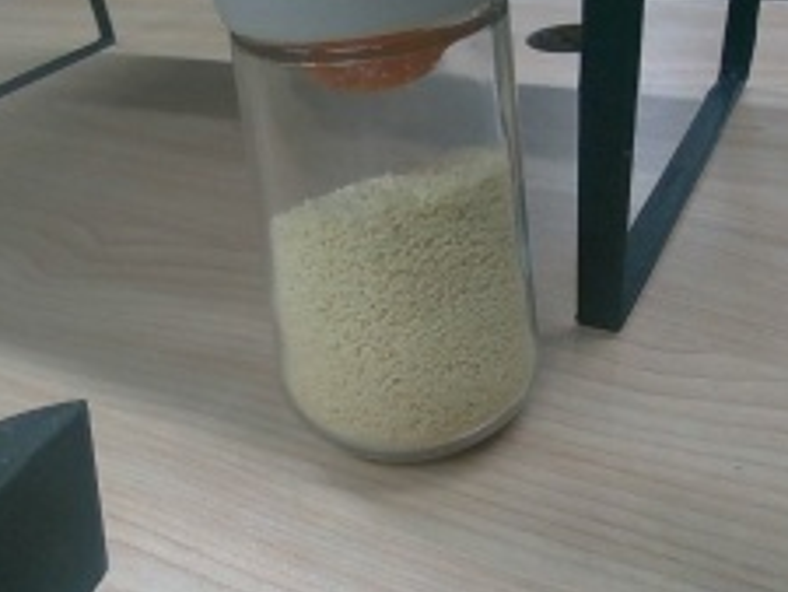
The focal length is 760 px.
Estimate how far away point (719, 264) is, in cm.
23.7
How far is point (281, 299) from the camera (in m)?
0.17
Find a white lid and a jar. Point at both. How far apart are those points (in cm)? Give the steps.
White lid: at (278, 8), depth: about 12.1 cm
Jar: at (376, 85), depth: about 13.0 cm
Offset across the image: about 1.8 cm
Depth offset = 13.0 - 12.1 = 0.9 cm
Distance = sqrt(offset across the image^2 + depth offset^2) = sqrt(1.8^2 + 0.9^2) = 2.0 cm
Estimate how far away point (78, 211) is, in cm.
31.2
